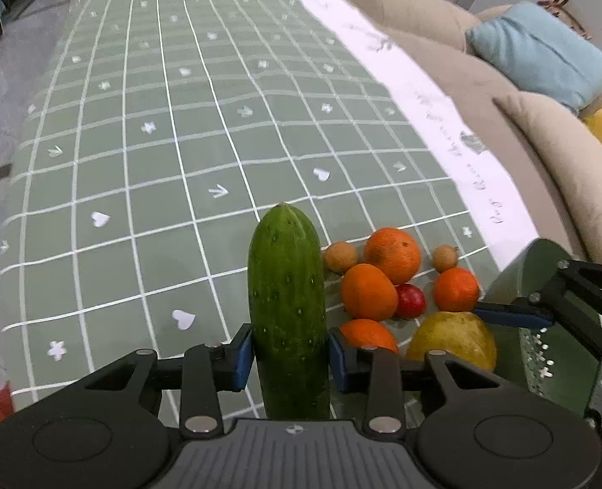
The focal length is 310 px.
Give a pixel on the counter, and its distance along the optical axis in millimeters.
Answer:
[158, 155], 252 millimeters

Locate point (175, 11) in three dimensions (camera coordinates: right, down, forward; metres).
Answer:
(-0.211, -0.405, 0.394)

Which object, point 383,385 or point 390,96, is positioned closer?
point 383,385

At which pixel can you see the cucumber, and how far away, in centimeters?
(288, 306), 11.8 centimeters

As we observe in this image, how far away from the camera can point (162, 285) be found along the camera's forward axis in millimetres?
204

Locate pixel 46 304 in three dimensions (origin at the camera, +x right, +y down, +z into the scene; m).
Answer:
(-0.184, 0.041, 0.167)

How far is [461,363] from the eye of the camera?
0.083m

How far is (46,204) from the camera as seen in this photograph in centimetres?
19.9

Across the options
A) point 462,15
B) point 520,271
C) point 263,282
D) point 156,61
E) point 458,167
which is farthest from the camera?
point 462,15

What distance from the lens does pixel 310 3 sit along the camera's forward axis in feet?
1.765

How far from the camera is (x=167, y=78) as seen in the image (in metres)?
0.302

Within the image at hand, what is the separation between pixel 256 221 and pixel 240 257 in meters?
0.035

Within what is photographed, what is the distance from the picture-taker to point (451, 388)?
0.068 metres

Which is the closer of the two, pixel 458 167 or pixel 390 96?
pixel 458 167

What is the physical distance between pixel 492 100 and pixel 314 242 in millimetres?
662

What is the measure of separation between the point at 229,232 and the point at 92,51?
0.361 meters

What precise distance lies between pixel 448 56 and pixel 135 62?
678 mm

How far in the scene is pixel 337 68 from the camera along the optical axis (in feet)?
1.312

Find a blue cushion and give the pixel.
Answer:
(540, 54)

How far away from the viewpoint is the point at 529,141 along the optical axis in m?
0.502
